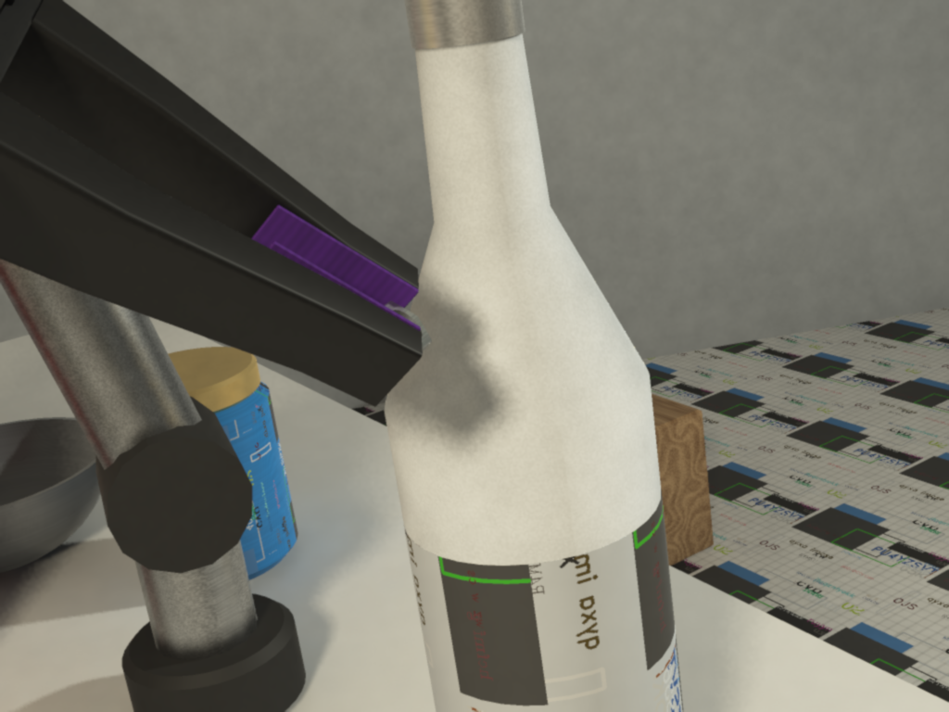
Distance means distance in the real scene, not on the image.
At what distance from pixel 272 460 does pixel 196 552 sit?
0.534 feet

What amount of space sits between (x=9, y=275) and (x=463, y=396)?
0.232 metres

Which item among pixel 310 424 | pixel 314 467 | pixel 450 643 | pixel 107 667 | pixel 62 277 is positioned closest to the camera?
pixel 62 277

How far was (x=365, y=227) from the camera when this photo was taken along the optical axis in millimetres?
3118

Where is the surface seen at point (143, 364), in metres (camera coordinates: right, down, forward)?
(-0.131, 0.003, 0.506)

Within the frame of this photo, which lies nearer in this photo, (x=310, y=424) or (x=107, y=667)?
(x=107, y=667)

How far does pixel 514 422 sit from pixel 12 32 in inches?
6.06

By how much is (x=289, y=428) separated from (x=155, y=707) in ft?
1.194

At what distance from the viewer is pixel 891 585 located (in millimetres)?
2110

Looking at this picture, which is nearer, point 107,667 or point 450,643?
point 450,643

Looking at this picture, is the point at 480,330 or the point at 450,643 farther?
the point at 450,643

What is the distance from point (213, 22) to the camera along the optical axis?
2.933m

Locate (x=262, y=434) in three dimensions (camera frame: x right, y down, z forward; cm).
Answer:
(-11.1, 4.1, 67.2)

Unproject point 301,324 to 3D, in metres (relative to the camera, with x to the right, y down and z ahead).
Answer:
(-0.034, -0.006, 0.253)

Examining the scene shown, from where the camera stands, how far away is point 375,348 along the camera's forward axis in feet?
0.854

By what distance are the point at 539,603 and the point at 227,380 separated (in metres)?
0.344

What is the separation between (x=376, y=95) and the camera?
3.024 m

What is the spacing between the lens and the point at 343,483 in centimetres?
78.7

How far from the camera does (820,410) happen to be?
2.834 meters

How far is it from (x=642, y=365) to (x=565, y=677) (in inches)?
3.49

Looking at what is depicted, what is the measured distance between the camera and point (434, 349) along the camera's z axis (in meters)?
0.341

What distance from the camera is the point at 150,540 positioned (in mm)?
513

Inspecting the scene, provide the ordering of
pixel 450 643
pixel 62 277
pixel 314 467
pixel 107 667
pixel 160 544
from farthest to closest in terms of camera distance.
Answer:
1. pixel 314 467
2. pixel 107 667
3. pixel 160 544
4. pixel 450 643
5. pixel 62 277
